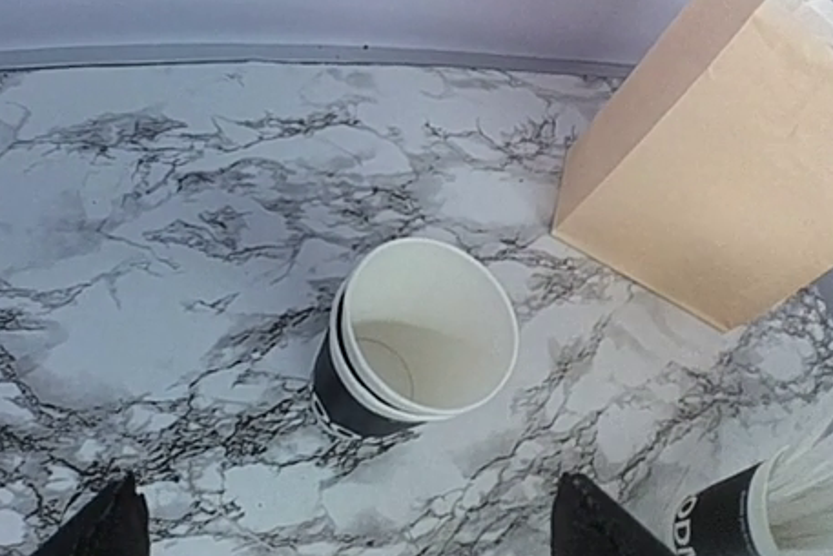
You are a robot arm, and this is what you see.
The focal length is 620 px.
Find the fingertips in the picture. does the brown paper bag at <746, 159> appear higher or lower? Higher
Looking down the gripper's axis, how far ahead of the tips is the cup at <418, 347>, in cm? 22.1
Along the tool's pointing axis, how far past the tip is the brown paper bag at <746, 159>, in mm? 274
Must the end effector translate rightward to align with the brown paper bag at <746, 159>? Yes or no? Yes
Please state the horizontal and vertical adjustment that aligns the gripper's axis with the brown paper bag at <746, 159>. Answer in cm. right 27.3, then down 4.0
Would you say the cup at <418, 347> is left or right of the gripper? right
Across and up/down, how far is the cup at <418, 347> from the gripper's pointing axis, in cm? right 4.2, then down 14.1
